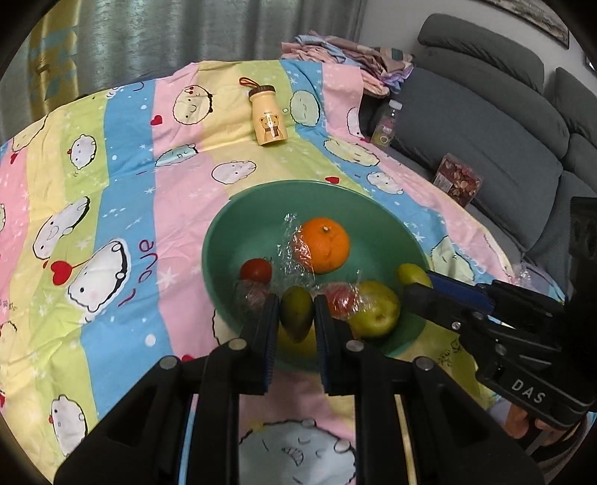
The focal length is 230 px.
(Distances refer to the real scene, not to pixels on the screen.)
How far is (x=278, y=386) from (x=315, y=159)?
0.430 metres

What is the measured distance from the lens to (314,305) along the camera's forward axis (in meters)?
0.118

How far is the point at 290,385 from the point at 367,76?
747mm

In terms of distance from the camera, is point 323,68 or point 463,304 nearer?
point 463,304

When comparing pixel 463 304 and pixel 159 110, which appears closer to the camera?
pixel 463 304

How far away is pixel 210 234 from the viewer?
0.179 metres

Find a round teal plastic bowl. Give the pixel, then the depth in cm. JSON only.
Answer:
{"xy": [224, 238], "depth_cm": 20.6}

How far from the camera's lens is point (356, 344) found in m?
0.079

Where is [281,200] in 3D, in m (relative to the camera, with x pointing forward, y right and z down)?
(0.253, -0.020, -0.048)

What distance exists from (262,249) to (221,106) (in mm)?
391

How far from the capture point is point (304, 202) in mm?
264

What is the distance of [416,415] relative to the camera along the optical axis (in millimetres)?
50

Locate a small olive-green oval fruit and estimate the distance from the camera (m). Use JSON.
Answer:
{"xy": [296, 313], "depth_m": 0.111}

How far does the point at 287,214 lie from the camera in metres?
0.243

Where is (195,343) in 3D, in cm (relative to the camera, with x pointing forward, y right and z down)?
(18.9, -10.0, 9.5)

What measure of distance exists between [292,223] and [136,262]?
0.690ft

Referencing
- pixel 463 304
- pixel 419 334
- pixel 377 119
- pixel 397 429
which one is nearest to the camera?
pixel 397 429

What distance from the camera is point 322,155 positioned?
1.626ft

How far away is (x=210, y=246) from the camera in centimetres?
17.4
